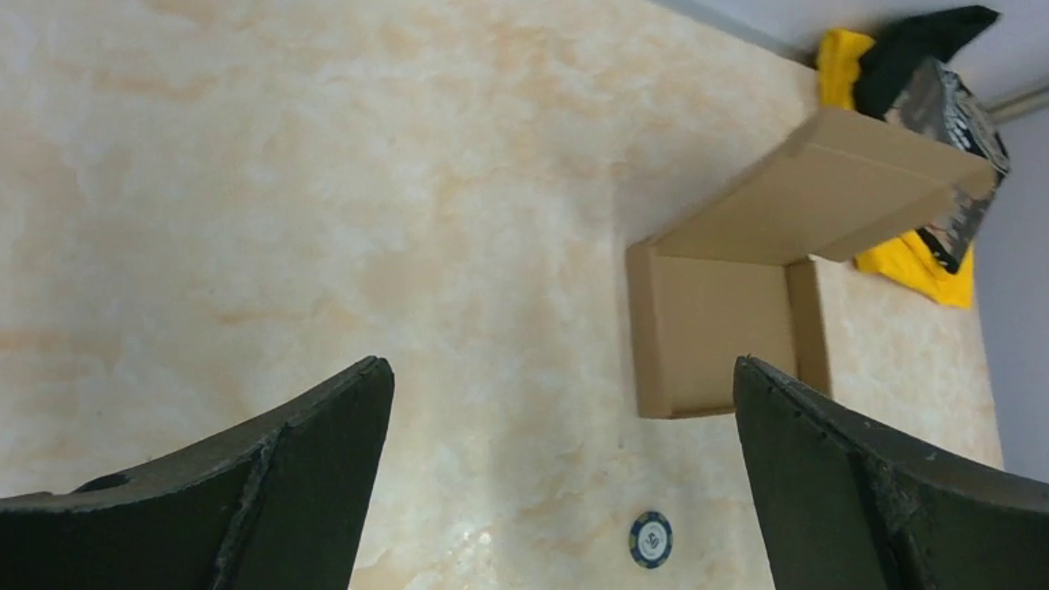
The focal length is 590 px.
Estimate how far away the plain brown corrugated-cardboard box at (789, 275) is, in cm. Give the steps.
Real size ≈ 27.7 cm
Edges: (637, 386), (962, 152)
Apparent size = sqrt((962 - 637)^2 + (386 - 152)^2) = 400 px
Depth = focal length * real size / apparent size = 590 * 27.7 / 400 = 40.9 cm
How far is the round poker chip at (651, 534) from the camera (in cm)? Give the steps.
Real size ≈ 3.9 cm
Edges: (645, 567), (656, 512)
Apparent size = sqrt((656 - 645)^2 + (567 - 512)^2) = 56 px
Depth = focal length * real size / apparent size = 590 * 3.9 / 56 = 41.1 cm
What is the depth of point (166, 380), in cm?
30.0
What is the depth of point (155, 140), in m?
0.315
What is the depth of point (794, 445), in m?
0.110
